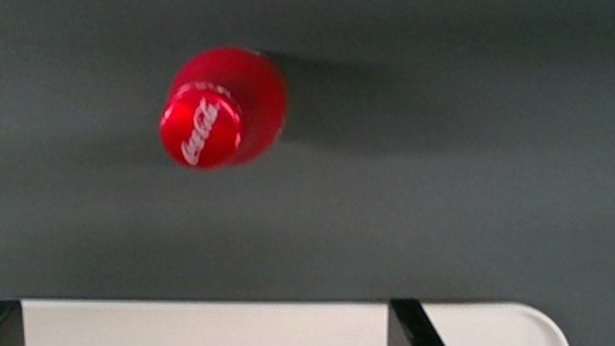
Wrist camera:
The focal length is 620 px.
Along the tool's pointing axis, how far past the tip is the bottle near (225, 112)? around 5 centimeters
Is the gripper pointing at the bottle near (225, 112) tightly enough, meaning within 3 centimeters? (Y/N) N
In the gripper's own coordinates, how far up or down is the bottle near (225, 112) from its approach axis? 4 centimeters up
